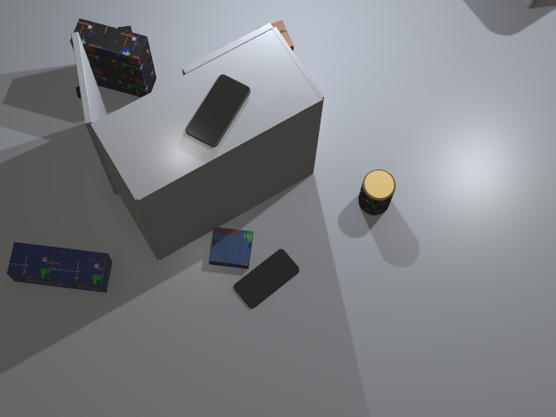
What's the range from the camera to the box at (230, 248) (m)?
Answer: ~2.13m.
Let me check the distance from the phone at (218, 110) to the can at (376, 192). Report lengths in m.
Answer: ~0.45m.
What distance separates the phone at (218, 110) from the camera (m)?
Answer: ~1.83m.
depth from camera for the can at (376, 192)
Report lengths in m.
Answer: ~2.09m.
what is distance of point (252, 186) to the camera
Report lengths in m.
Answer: ~2.06m.
